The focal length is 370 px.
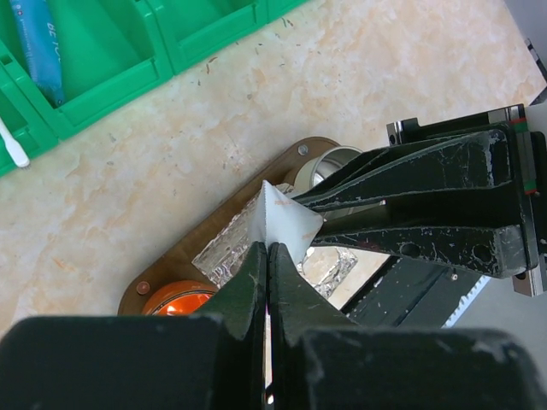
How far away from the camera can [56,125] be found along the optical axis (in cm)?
30.7

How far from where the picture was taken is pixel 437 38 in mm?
526

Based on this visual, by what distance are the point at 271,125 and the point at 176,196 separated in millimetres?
136

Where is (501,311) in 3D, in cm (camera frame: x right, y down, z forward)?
(33.4, 15.6, 54.1)

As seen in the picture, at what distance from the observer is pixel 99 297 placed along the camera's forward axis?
1.155 ft

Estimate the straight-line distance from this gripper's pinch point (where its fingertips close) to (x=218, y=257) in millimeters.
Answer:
155

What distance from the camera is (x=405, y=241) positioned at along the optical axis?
176 mm

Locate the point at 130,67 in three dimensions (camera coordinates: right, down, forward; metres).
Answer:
(-0.144, -0.139, 0.367)

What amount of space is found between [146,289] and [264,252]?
248 mm

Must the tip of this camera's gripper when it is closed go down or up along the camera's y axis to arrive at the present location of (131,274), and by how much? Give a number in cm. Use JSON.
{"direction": "down", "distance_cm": 5.0}

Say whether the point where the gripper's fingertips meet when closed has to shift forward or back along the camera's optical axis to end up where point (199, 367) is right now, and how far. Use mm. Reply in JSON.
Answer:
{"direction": "back", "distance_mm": 119}

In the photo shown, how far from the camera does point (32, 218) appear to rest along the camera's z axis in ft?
1.097

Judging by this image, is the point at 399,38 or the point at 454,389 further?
the point at 399,38

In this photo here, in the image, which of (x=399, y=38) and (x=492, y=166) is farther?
(x=399, y=38)

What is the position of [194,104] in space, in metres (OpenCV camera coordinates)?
(-0.085, -0.107, 0.394)

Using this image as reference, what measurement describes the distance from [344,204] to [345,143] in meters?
0.289

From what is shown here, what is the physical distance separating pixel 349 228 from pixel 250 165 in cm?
23.5

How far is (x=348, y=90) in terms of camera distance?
46.6 cm

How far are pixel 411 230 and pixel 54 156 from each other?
1.066 feet

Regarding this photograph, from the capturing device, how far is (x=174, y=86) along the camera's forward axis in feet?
1.271

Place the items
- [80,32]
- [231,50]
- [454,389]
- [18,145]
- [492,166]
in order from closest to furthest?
[454,389]
[492,166]
[18,145]
[80,32]
[231,50]

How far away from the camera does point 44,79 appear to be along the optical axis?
31.1cm

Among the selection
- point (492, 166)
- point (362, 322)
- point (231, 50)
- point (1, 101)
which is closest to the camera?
point (492, 166)

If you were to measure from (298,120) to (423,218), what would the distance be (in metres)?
0.277

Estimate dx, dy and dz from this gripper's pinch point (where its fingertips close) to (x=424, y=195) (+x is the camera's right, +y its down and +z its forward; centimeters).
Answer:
(8.0, -2.4, 4.2)

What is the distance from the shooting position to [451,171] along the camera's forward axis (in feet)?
0.501

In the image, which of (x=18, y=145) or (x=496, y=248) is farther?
(x=18, y=145)
